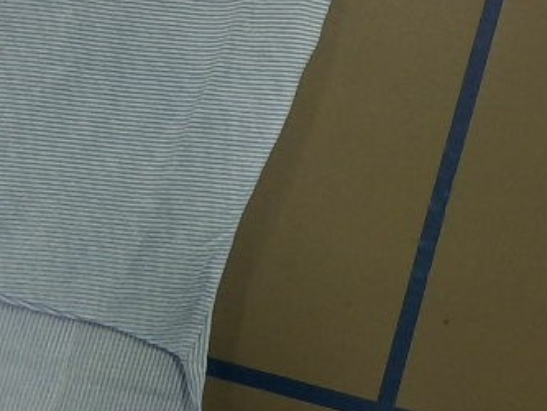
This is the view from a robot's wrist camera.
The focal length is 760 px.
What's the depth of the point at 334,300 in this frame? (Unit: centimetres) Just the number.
42.4

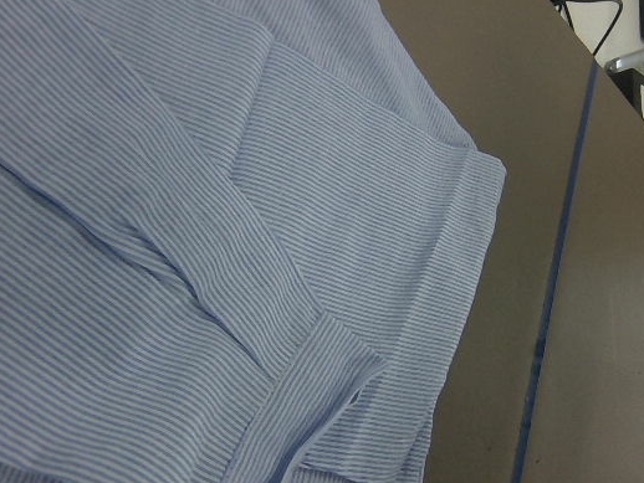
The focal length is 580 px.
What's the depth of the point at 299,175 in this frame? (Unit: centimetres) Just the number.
28.4

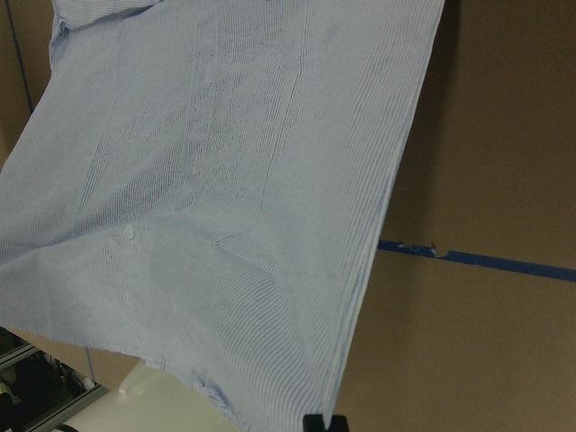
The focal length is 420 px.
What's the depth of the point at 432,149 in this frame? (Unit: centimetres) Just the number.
34.5

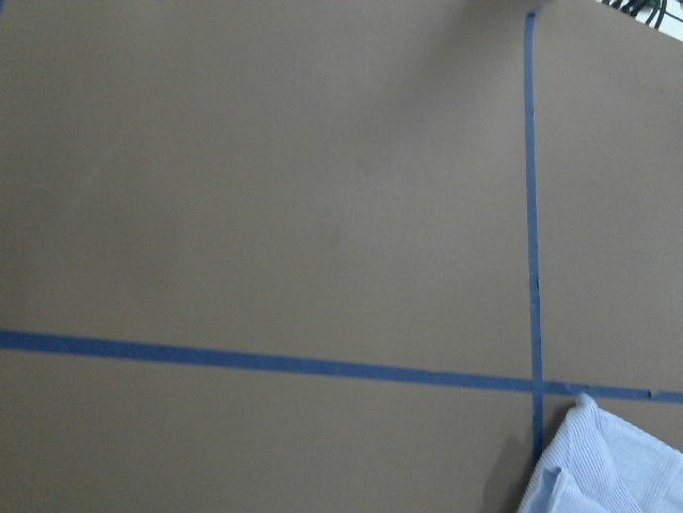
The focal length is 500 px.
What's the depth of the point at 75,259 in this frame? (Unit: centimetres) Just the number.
27.1

